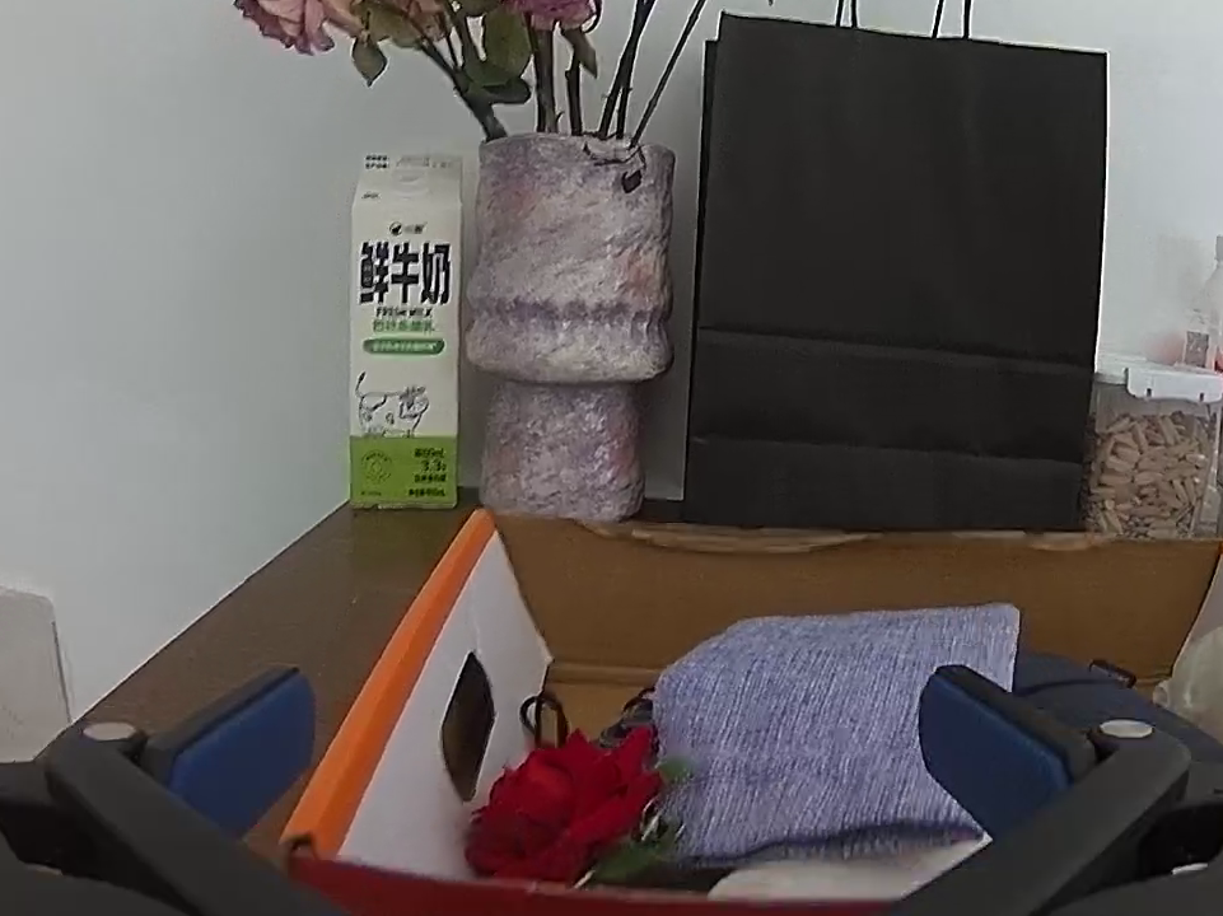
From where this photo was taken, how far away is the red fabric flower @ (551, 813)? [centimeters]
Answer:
~21.1 centimeters
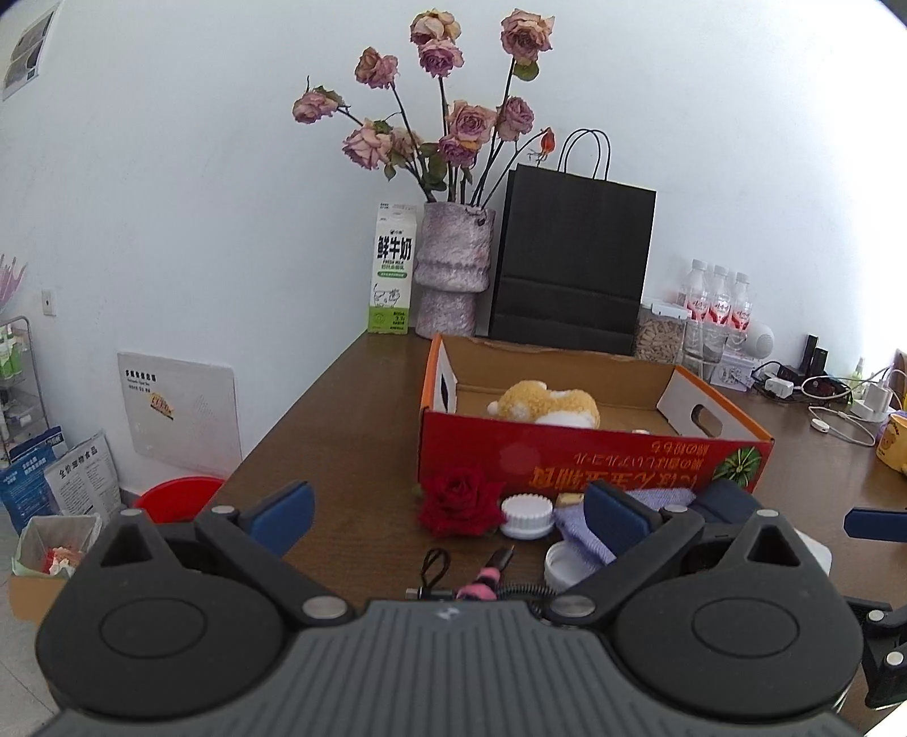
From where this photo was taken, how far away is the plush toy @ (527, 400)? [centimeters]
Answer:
~40.4 centimeters
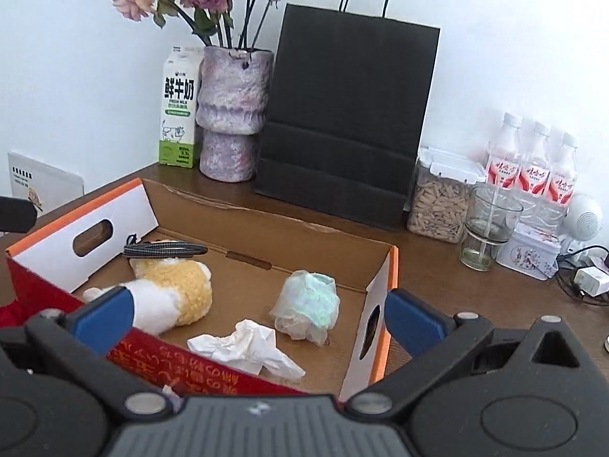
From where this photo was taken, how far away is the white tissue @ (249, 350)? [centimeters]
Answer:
~30.1 centimeters
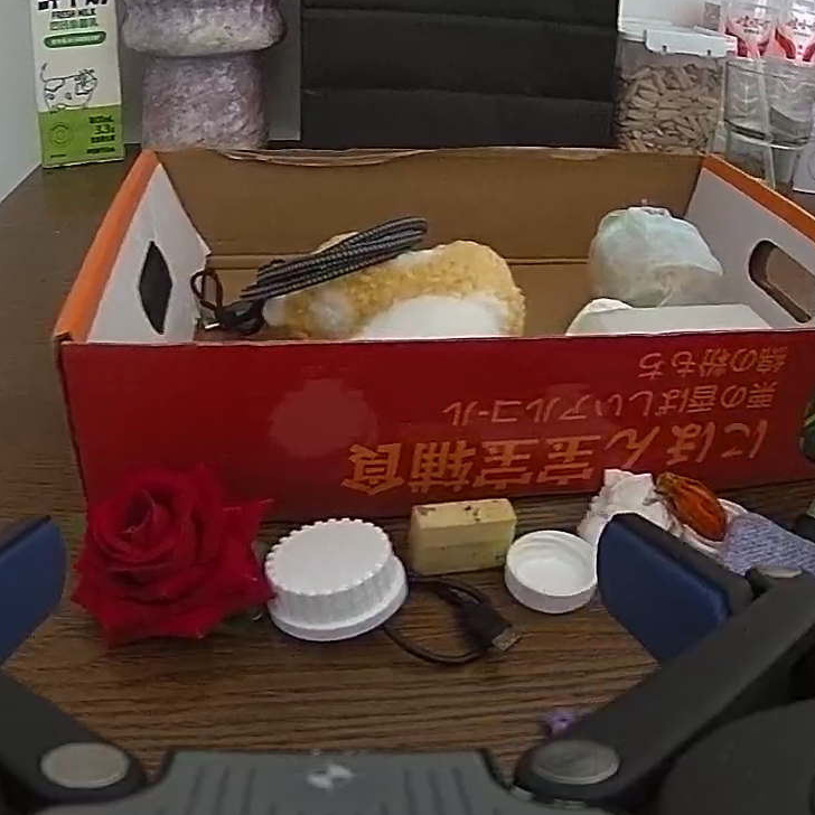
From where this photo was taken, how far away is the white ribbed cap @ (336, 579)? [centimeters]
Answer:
~22.3 centimeters
